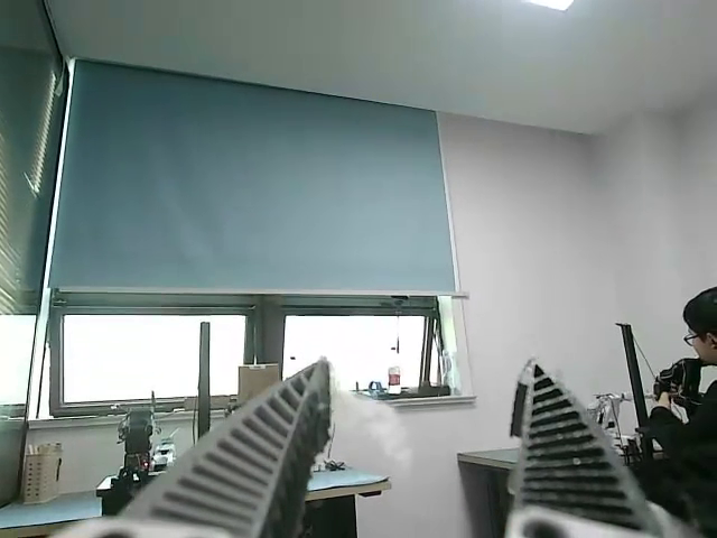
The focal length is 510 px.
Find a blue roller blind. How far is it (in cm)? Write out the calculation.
Pixel: (248, 181)
Edges: (63, 174), (447, 220)
Span in pixels = √((447 − 63)² + (220 − 174)²) = 387 px
Real span ≈ 146.4 cm
Distance = focal length × real span / span in pixels = 510 × 146.4 / 387 = 192.9 cm
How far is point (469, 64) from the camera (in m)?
2.013
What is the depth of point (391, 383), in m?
2.117
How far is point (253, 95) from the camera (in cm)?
203.1
